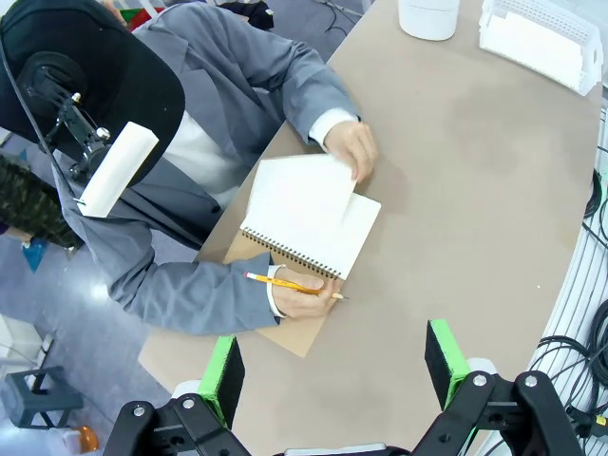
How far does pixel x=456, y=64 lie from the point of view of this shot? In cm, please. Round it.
60 cm
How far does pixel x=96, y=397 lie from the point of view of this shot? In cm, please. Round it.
154 cm
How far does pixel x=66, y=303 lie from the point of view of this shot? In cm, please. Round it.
175 cm
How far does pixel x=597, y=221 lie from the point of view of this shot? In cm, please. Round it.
57 cm
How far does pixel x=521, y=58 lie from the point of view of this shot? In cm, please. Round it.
57 cm
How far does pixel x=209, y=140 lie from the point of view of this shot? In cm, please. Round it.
59 cm
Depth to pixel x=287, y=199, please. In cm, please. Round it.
60 cm
